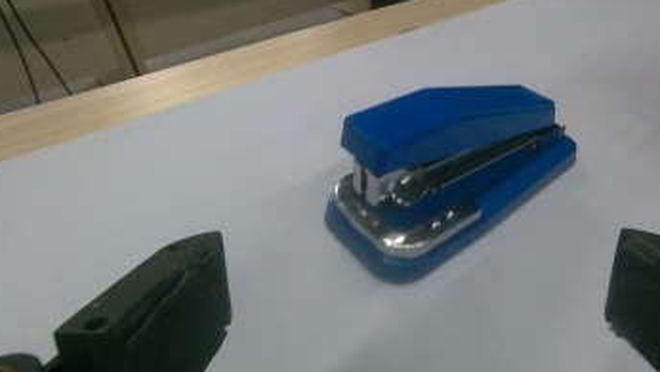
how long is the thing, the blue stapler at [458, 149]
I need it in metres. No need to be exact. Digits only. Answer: 0.11
